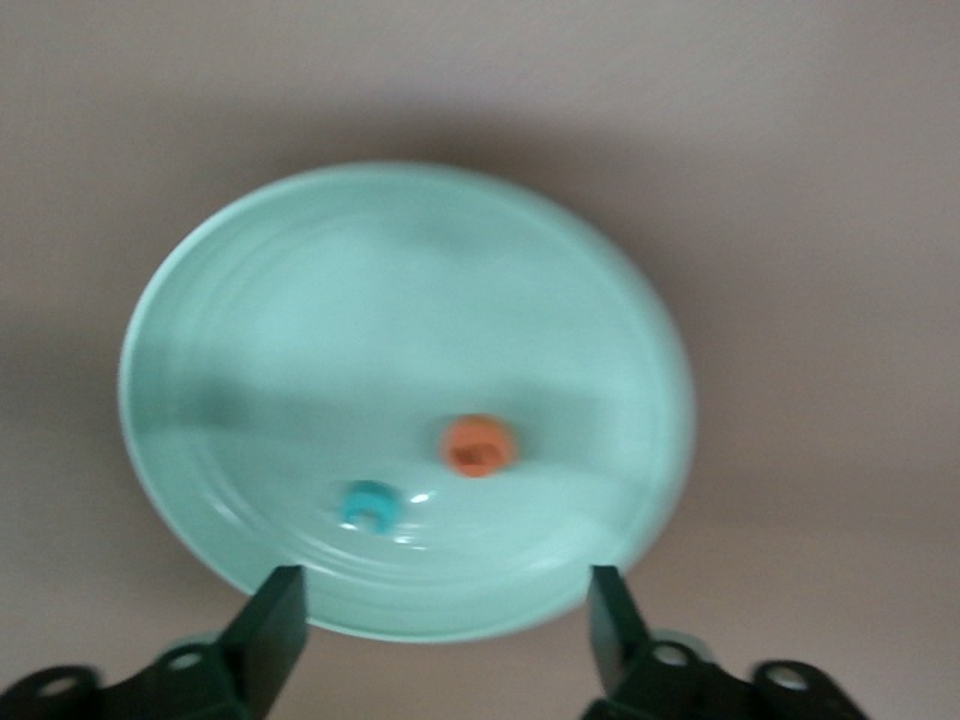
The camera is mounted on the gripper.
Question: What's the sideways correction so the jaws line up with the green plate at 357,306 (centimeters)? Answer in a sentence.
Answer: I need to move sideways to line up with the green plate at 357,306, and the move is 3.4 cm to the left.

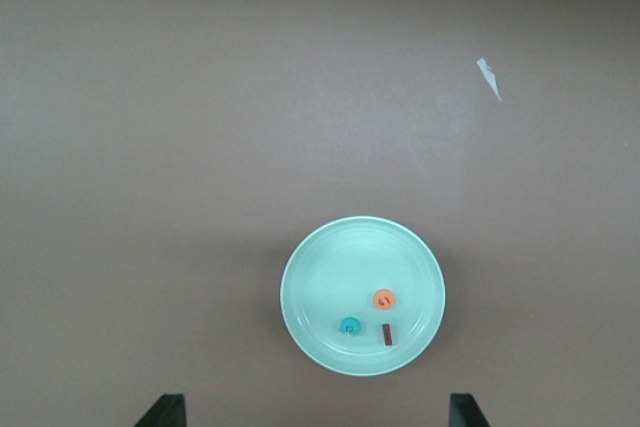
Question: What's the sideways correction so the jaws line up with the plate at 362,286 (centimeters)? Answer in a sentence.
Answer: I need to move sideways to line up with the plate at 362,286, and the move is 2.9 cm to the right.

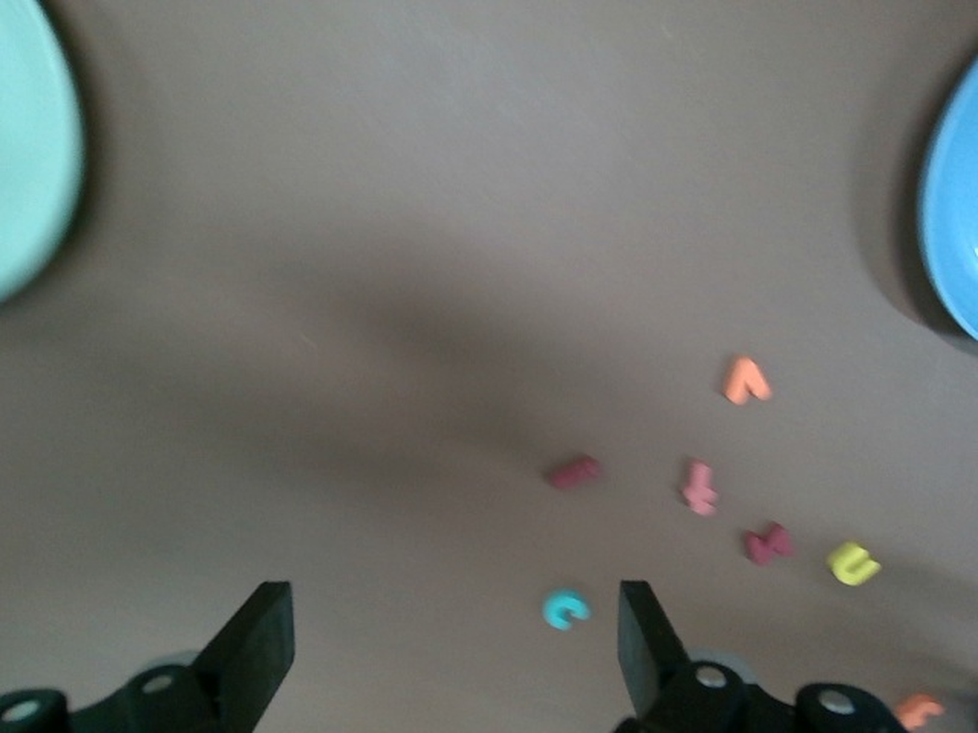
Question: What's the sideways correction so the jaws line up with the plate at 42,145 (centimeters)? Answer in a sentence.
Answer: I need to move sideways to line up with the plate at 42,145, and the move is 19.7 cm to the left.

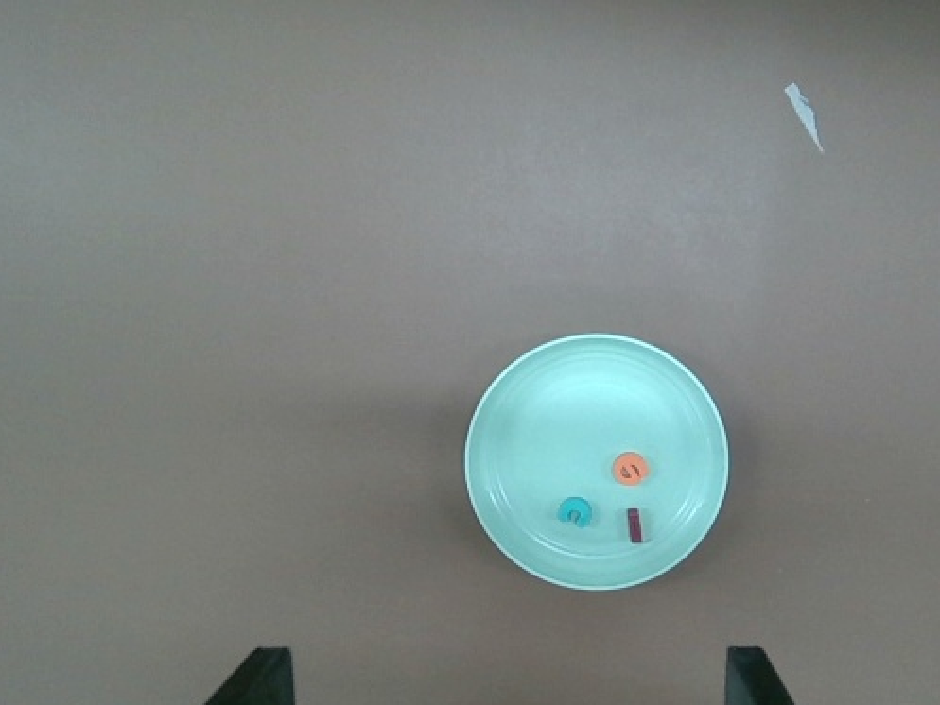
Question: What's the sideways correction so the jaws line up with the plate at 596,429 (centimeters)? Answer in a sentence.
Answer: I need to move sideways to line up with the plate at 596,429, and the move is 3.9 cm to the right.

